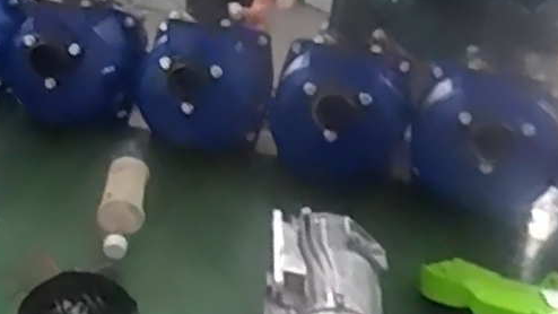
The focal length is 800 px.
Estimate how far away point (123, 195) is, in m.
1.15
